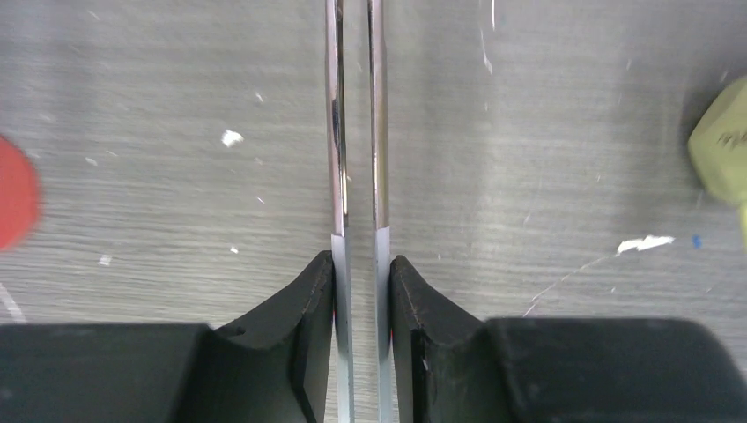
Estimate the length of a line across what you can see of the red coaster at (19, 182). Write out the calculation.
True size ≈ 5.3 cm
Edge pixels: (19, 150), (19, 241)
Size in the image = 241 − 150 = 91 px
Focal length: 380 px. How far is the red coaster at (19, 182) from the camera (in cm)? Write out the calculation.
Depth = focal length × true size / size in the image = 380 × 5.3 / 91 = 22.1 cm
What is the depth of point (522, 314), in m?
0.216
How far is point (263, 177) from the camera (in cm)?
21.2
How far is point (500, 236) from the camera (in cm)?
21.1
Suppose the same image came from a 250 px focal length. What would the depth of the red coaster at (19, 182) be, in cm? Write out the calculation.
Depth = focal length × true size / size in the image = 250 × 5.3 / 91 = 14.6 cm
